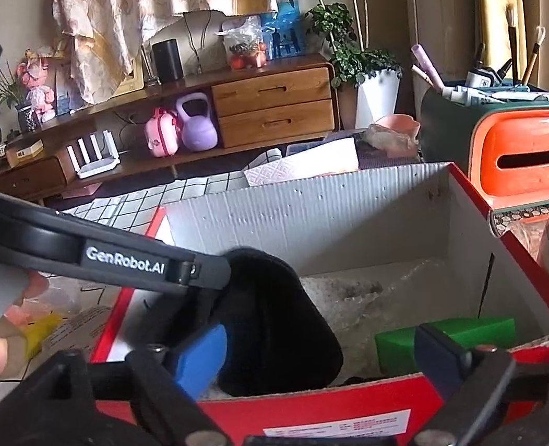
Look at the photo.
> Identify whichever of the surface at [269, 185] and the surface at [79, 197] lies farther from the camera.
the surface at [79, 197]
> what depth is the surface at [396, 106] at
1.78 m
> Measure the surface at [226, 118] to the surface at [396, 106], straight line.
0.82 m
> Find the depth of the surface at [226, 118].
1.67 m
> How far off is the surface at [88, 136] from whoever took this picture?
1.84 m
> Determine the distance from the surface at [269, 185] to the surface at [144, 169].
1.58 m
